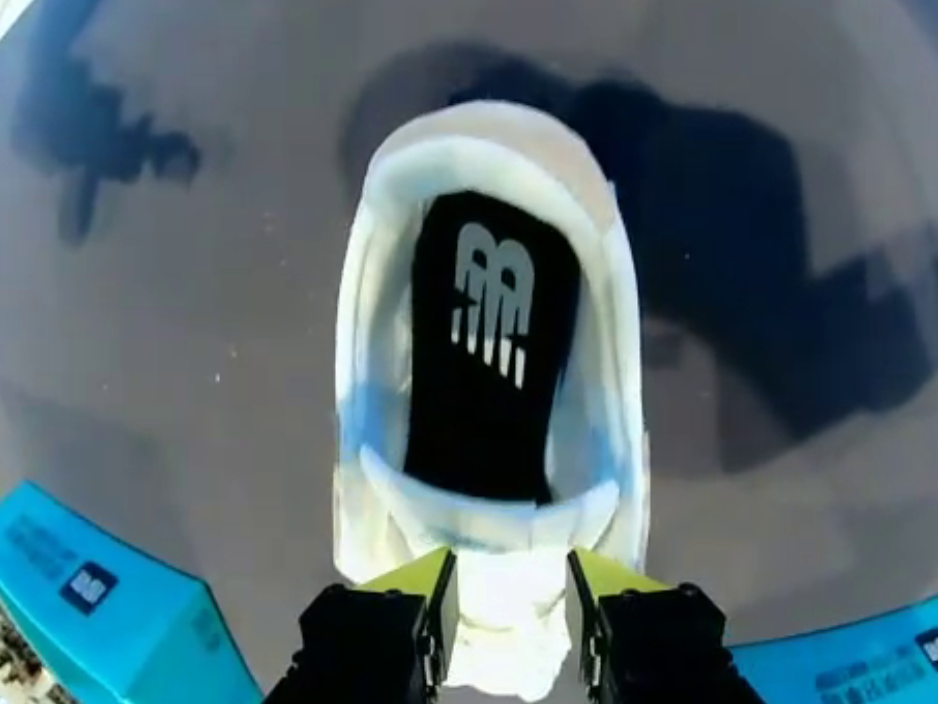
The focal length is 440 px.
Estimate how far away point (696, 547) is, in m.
0.24
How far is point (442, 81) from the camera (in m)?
0.16
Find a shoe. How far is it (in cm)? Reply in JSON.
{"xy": [487, 350], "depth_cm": 16.0}
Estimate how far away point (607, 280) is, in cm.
10.3
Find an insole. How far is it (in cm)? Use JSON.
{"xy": [497, 278], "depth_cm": 15.2}
